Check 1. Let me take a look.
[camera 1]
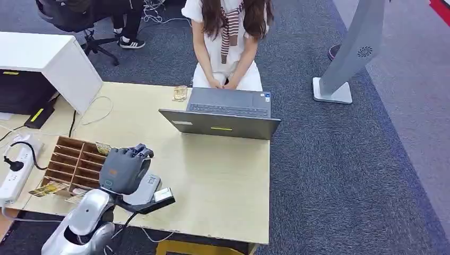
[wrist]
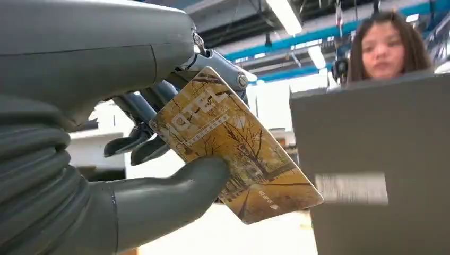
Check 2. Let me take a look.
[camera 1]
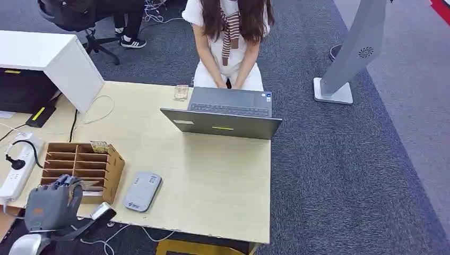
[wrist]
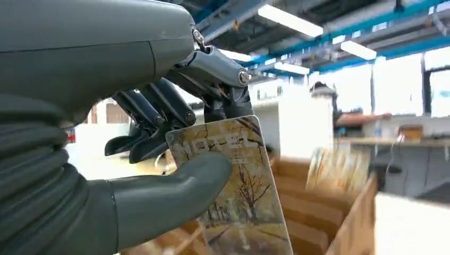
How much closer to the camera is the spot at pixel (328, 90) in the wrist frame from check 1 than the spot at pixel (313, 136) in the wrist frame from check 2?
373 mm
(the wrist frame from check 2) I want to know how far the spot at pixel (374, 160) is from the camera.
about 2180 mm
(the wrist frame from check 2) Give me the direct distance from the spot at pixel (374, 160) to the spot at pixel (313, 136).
about 1982 mm
